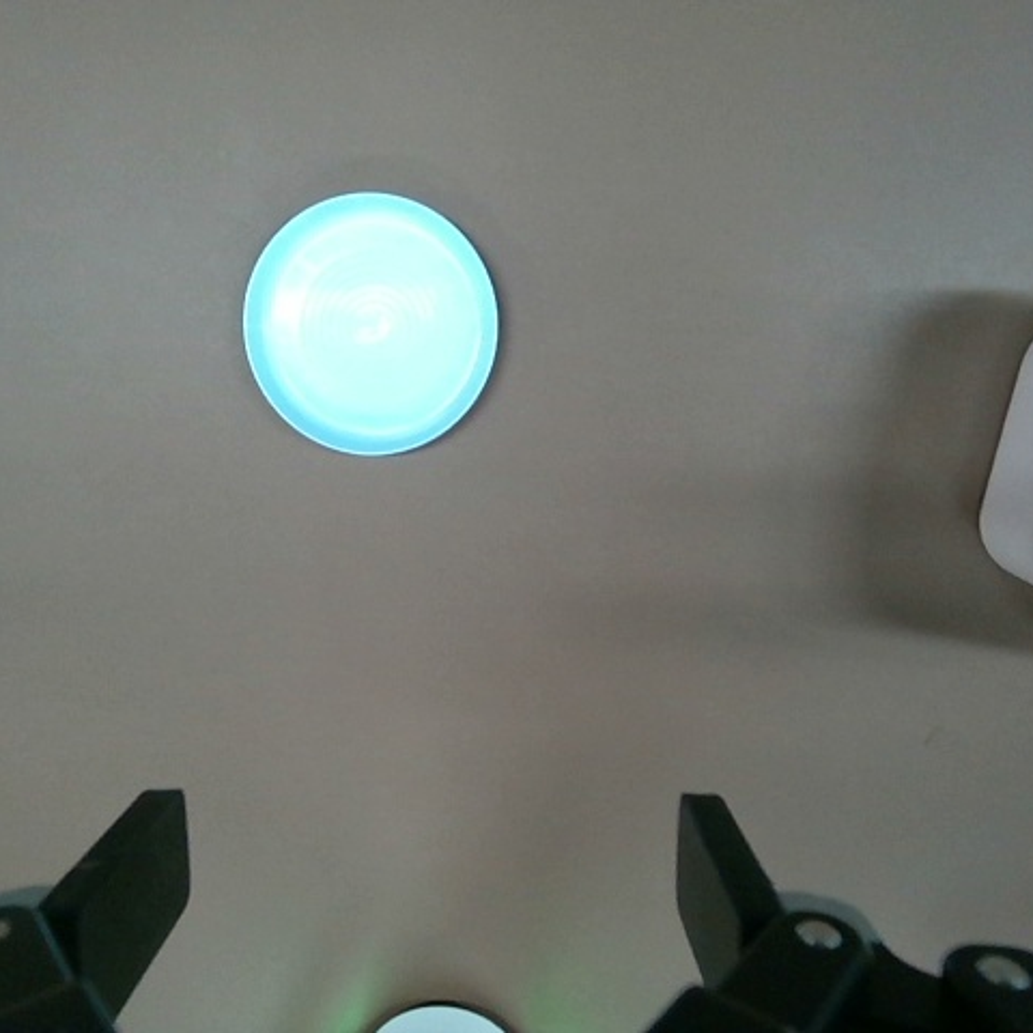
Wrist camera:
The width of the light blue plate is 7.2 in.
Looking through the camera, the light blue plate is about 23.8 in away.
